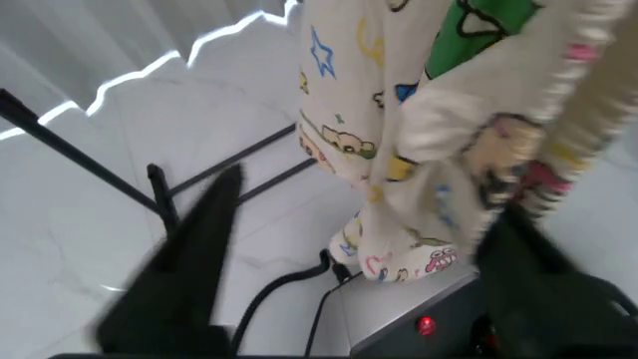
[request] How far apart are pixel (88,38) and pixel (104,151) in real space, point to point, in mm? Tell me briefly.
[reply] About 388 mm, straight-line.
[request] distance from camera to pixel (326,324), in mm? Answer in a sentence.
[reply] Its depth is about 513 mm.
[request] I'm trying to tell which is farther from the camera, pixel (247,132) or pixel (123,73). Answer in a sentence.
[reply] I think pixel (123,73).
[request] Give me the range from the camera to pixel (50,168). In mm, please. Tell me briefly.
[reply] Looks like 1105 mm.
[request] What depth would a depth sensor at the camera report for pixel (104,151), in mm? Tell me briefly.
[reply] Estimated at 1110 mm.
[request] What is the distance between pixel (123,73) and pixel (120,116), measured point to point, in mm? Tell me briefly.
[reply] Straight line: 191 mm.
[request] If I'm looking through this camera, how far away is pixel (88,38), in mm? Answer in a sentence.
[reply] Pixel (88,38) sits about 1089 mm away.
